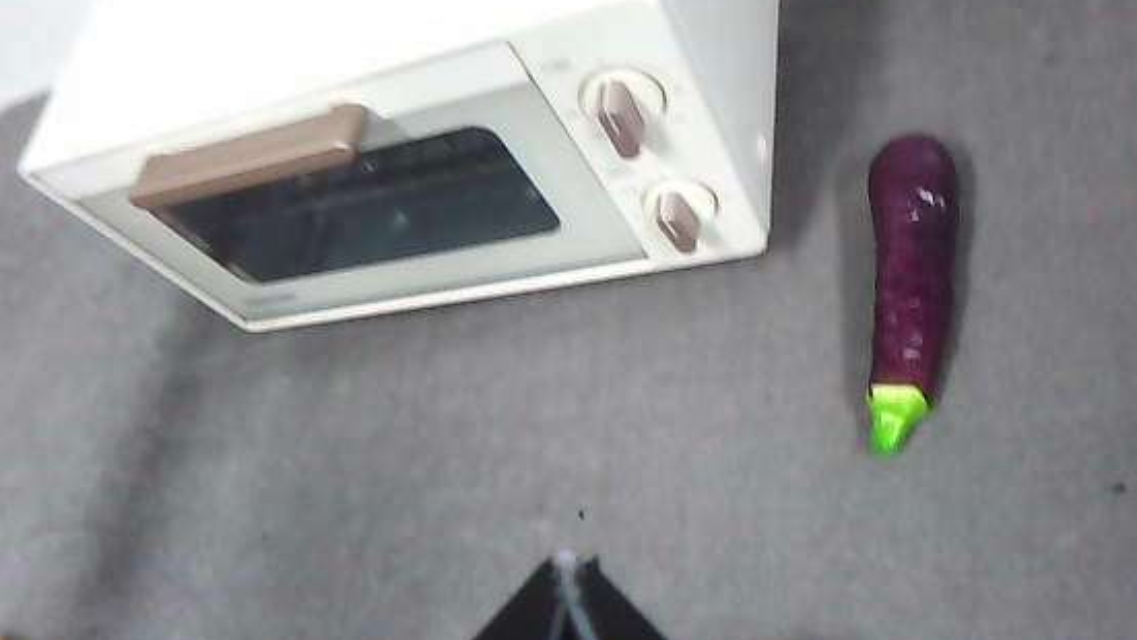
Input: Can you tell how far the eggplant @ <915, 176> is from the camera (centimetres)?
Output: About 45.6 centimetres.
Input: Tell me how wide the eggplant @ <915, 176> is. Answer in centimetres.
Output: About 3.5 centimetres.
